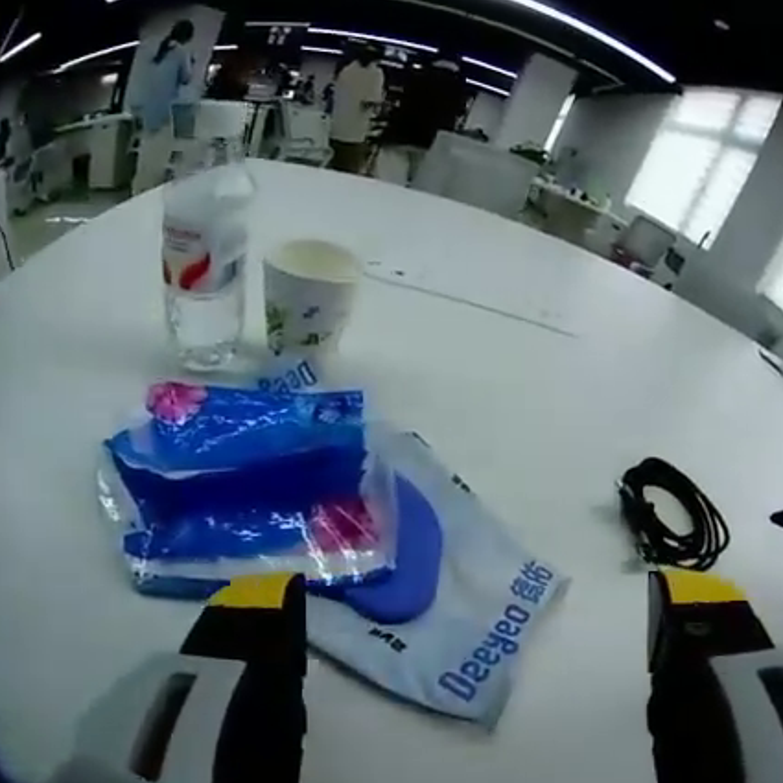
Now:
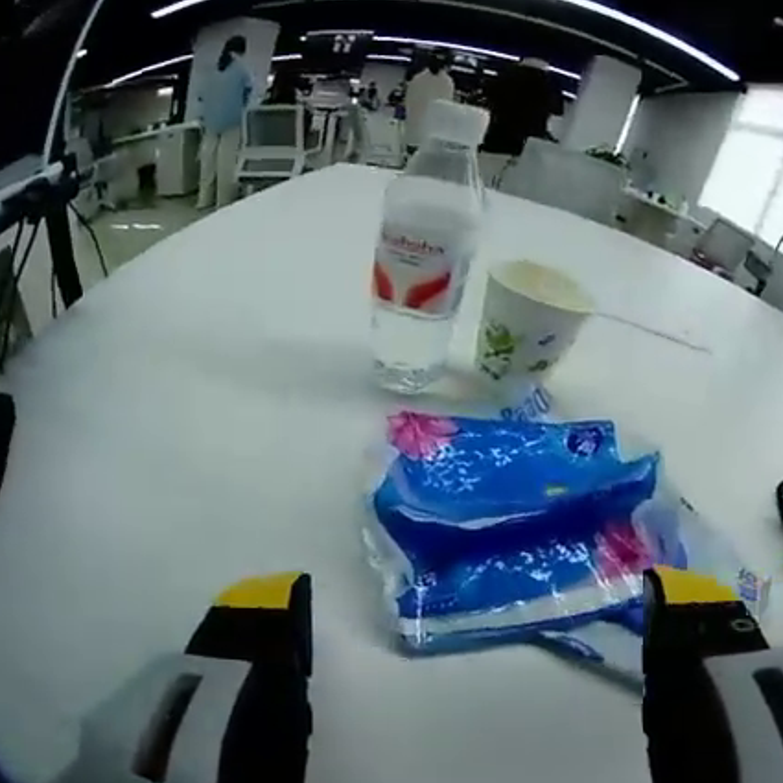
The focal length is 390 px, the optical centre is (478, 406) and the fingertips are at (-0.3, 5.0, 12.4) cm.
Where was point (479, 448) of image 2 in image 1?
[225, 415]
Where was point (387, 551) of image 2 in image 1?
[120, 496]
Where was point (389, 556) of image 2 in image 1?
[121, 501]
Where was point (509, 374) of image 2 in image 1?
[285, 350]
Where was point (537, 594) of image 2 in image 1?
[242, 553]
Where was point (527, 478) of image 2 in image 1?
[258, 442]
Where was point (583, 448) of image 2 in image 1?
[323, 417]
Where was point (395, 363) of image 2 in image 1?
[185, 343]
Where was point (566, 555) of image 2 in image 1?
[277, 521]
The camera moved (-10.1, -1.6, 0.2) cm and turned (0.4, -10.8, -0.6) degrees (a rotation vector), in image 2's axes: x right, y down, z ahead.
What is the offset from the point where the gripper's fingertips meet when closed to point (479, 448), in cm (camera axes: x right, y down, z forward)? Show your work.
In image 1: (225, 415)
Lens distortion: too large to triangulate
Depth ≈ 18.6 cm
Right of the camera = (x - centre x) × depth / focal length = (479 - 478) × 18.6 / 390 = 0.0 cm
Down from the camera = (y - centre y) × depth / focal length = (448 - 406) × 18.6 / 390 = 2.0 cm
Offset = (right, down, depth) - fingertips = (0.0, 2.0, 18.6) - (-0.3, 5.0, 12.4) = (0.3, -3.0, 6.2) cm
Would closing now pinch that exact spot? no
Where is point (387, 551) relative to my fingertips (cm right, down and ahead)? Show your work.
In image 1: (120, 496)
Lens distortion: too large to triangulate
Depth ≈ 14.1 cm
Right of the camera ≈ -3.5 cm
Down from the camera ≈ 5.7 cm
Offset = (right, down, depth) - fingertips = (-3.5, 5.7, 14.1) - (-0.3, 5.0, 12.4) = (-3.2, 0.7, 1.7) cm
Would closing now pinch that exact spot? no
